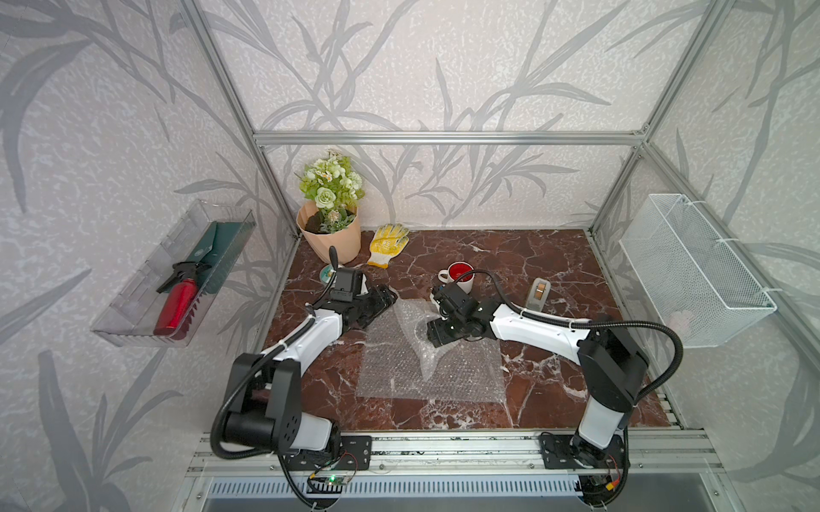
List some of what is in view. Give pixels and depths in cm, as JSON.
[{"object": "green white artificial flowers", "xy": [332, 181], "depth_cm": 96.1}, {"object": "aluminium mounting rail", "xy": [380, 453], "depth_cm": 75.8}, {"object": "grey tape dispenser", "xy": [539, 291], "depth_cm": 99.5}, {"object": "red black spray bottle", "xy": [180, 292], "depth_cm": 61.7}, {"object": "yellow white work glove", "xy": [388, 240], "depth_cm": 118.6}, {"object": "aluminium frame crossbar", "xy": [262, 138], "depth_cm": 95.1}]
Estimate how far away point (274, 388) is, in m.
0.433
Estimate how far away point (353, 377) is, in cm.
87.1
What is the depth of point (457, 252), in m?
1.159
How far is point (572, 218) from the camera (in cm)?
123.6
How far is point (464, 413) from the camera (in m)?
0.814
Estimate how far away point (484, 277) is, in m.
1.090
